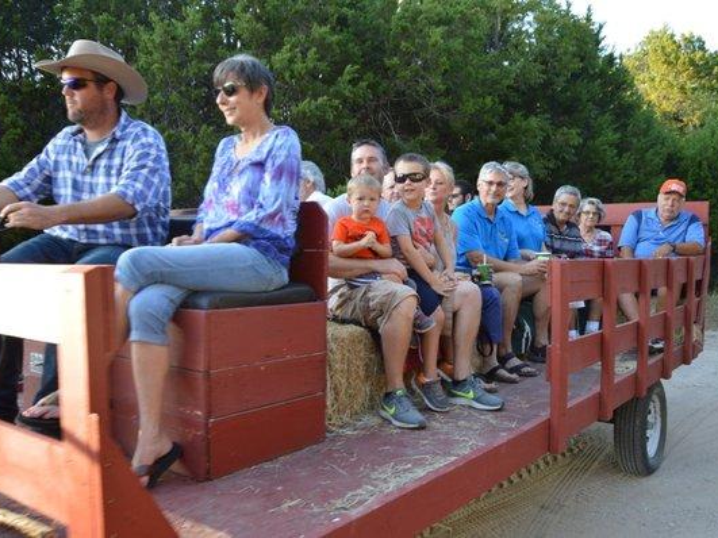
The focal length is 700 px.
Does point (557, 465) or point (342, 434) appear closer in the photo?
point (342, 434)

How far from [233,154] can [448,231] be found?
6.06ft

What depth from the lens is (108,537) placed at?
155 centimetres

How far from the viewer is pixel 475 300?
375 cm

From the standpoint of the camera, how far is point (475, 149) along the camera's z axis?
13.0 metres

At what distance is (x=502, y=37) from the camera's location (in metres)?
14.5

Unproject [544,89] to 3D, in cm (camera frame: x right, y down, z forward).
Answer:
(386, -373, 1453)

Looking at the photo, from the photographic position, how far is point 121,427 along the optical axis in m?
2.50

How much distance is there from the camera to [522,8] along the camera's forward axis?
47.6 ft

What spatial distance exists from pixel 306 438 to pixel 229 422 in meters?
0.43

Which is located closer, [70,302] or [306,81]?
[70,302]

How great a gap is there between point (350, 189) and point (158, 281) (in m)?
1.46

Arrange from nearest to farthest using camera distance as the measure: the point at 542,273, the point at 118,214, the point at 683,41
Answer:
the point at 118,214, the point at 542,273, the point at 683,41

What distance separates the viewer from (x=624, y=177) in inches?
577

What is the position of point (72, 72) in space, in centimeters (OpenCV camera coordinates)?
(-117, -80, 286)

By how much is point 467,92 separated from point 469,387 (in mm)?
9498

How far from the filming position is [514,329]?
480cm

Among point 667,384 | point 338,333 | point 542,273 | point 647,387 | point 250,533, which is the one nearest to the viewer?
point 250,533

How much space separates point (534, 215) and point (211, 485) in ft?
13.1

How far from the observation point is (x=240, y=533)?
1.91m

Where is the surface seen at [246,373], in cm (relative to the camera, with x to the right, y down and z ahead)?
(-39, 36, 240)

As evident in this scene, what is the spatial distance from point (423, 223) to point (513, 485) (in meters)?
1.76

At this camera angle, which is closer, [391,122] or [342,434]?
[342,434]
